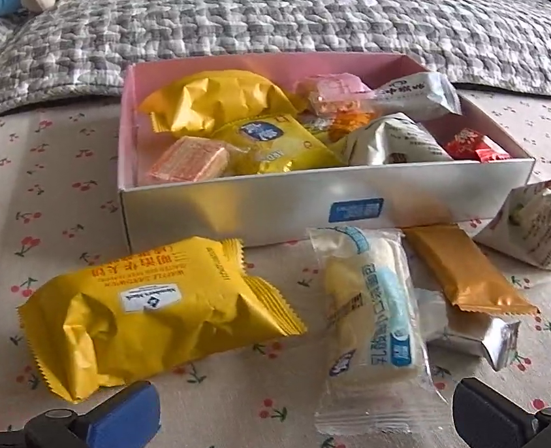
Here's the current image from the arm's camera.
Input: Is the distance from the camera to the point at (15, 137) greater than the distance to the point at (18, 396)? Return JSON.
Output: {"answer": true}
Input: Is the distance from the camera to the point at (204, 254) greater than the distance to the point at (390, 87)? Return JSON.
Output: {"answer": false}
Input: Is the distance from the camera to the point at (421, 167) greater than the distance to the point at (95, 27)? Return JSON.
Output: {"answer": false}
